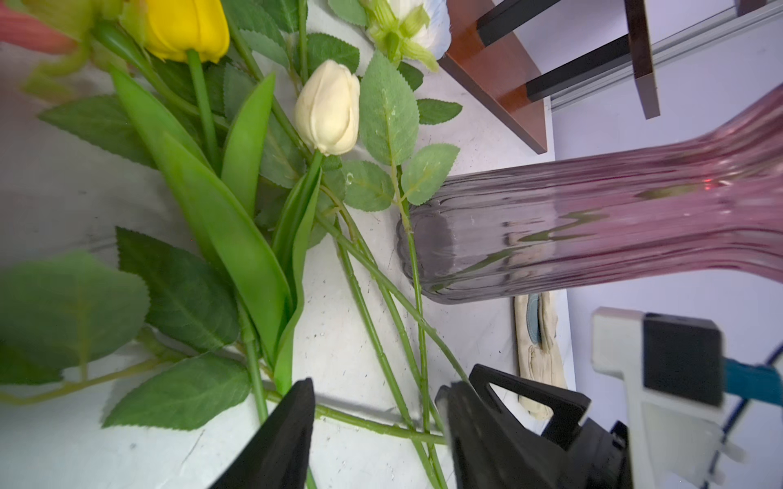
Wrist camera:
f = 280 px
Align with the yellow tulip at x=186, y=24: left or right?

Left.

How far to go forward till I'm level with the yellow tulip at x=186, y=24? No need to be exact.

7cm.

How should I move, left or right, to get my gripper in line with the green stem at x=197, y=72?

Left.

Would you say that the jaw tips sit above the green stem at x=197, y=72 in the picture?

No.

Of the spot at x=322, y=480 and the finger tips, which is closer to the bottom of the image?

The spot at x=322, y=480.

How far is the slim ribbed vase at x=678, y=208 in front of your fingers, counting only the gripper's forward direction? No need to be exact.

6cm.

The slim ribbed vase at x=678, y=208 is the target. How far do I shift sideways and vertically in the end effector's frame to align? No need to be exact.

Right by 14cm and up by 4cm.

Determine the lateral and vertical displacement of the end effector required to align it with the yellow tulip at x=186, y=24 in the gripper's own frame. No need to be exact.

Left by 8cm and up by 11cm.

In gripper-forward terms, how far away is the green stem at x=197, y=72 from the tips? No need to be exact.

8cm.

